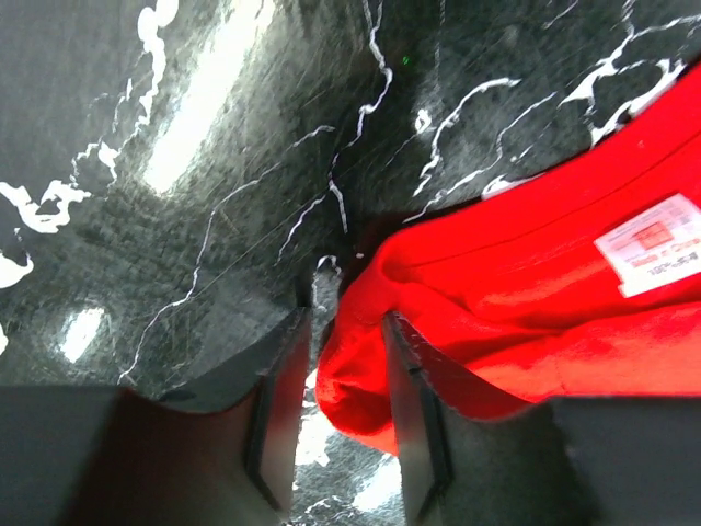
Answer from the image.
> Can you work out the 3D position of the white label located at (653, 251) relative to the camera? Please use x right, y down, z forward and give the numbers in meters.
0.086, -0.004, 0.120
